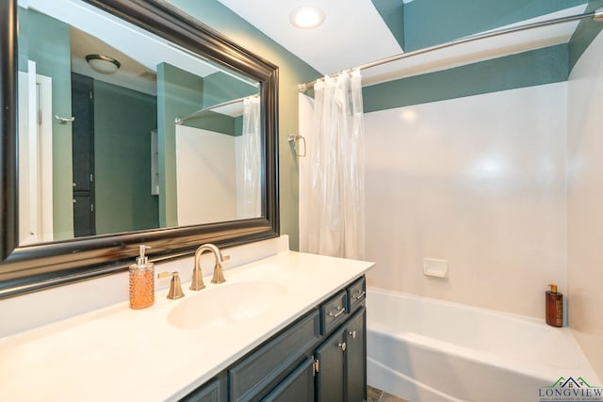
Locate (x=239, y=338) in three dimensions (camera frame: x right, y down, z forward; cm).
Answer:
(-17, 38, 75)

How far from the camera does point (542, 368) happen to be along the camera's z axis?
1360mm

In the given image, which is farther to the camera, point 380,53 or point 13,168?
point 380,53

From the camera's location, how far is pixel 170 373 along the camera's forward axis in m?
0.60

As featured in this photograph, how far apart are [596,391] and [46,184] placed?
2.37 metres

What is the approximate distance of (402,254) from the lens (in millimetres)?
2377

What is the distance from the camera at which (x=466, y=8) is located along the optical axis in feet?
5.76

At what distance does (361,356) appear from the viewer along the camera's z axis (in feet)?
4.63

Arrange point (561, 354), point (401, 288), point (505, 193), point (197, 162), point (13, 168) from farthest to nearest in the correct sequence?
1. point (401, 288)
2. point (505, 193)
3. point (561, 354)
4. point (197, 162)
5. point (13, 168)

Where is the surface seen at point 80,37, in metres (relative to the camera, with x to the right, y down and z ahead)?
(-0.76, -0.57, 0.94)

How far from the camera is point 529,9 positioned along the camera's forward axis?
1.57 m

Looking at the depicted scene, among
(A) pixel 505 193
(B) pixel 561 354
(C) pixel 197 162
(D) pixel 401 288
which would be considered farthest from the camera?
(D) pixel 401 288

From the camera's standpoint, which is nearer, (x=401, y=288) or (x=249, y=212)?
(x=249, y=212)

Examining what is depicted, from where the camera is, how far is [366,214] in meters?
2.54

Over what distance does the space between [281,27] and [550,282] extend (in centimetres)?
241

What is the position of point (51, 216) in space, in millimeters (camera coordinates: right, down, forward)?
(-787, 47, 860)

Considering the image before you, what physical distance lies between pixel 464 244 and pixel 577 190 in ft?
2.45

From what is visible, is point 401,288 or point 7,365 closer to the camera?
point 7,365

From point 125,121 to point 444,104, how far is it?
2.17m

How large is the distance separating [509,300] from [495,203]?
712mm

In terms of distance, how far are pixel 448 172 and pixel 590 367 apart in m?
1.37

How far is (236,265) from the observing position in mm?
1444

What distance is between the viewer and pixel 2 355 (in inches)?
26.4
